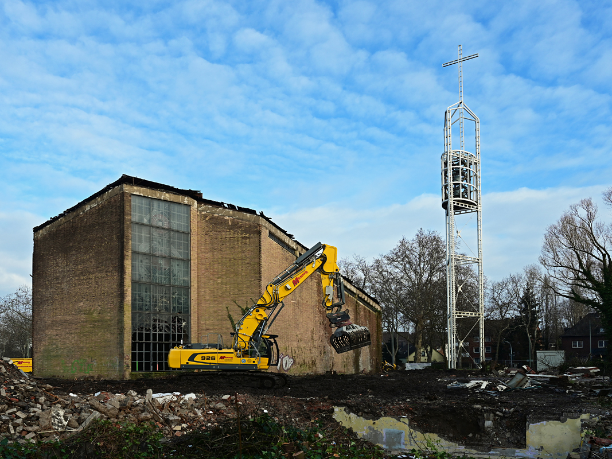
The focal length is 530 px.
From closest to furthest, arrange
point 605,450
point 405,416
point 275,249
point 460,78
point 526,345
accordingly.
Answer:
1. point 605,450
2. point 405,416
3. point 275,249
4. point 460,78
5. point 526,345

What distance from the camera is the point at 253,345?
19.2 metres

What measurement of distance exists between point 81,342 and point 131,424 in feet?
51.7

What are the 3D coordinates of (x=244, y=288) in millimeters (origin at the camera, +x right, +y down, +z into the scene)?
(-3004, 2874, 25331)

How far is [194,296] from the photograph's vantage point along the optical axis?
25170mm

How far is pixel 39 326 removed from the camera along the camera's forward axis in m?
27.1

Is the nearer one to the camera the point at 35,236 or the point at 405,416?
the point at 405,416

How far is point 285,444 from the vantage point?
7854mm

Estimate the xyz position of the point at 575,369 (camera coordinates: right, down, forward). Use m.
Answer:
(17.50, 9.10, 34.72)

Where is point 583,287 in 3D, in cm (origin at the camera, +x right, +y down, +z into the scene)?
(1857, 390, 3572)

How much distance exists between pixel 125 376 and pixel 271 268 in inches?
338

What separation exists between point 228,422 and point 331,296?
10378mm

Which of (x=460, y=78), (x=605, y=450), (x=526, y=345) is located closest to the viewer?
(x=605, y=450)

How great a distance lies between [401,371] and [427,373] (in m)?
7.48

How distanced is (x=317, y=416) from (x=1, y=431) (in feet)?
21.4

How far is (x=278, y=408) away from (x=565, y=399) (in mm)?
10131

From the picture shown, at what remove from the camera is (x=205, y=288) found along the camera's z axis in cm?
2562

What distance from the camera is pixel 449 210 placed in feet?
142

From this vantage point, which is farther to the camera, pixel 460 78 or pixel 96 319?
pixel 460 78

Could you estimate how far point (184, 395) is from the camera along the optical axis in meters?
13.2

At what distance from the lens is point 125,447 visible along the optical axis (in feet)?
27.4

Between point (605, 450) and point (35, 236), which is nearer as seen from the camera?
point (605, 450)

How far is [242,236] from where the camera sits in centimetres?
2592
